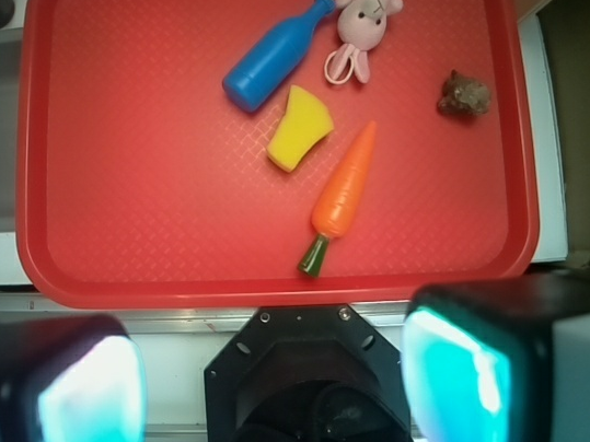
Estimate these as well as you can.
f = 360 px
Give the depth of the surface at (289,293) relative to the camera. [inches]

Approx. 10.6 inches.

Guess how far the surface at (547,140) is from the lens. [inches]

Approx. 12.5 inches.

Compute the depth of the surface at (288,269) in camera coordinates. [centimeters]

Approx. 28.5 centimeters.

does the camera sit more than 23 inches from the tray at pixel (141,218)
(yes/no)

No.

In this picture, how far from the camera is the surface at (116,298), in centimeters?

Approx. 26.3 centimeters.

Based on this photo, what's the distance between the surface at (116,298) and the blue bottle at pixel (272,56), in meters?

Approx. 0.215 meters.

